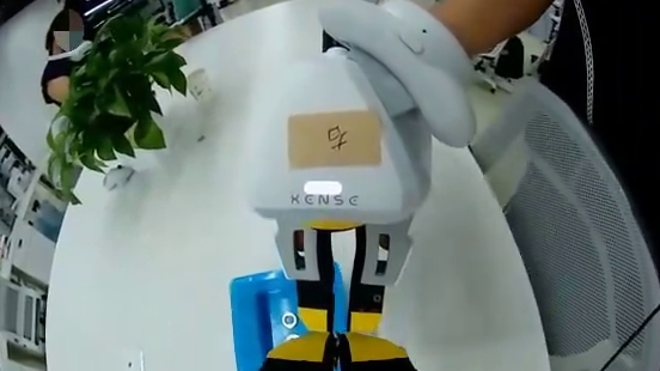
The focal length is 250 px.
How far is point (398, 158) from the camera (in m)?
0.068
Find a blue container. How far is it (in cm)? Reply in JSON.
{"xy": [264, 298], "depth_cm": 29.0}
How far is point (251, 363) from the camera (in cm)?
22.9
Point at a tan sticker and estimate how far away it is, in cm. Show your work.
Pixel: (328, 139)
Opposite edges: (288, 140), (381, 137)
Size in the image = sqrt((381 - 288)^2 + (140 - 137)^2) = 93 px
Physical size ≈ 2.6 cm
Distance from the camera = focal length * physical size / size in the image = 250 * 2.6 / 93 = 7.0 cm
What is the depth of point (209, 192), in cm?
39.1
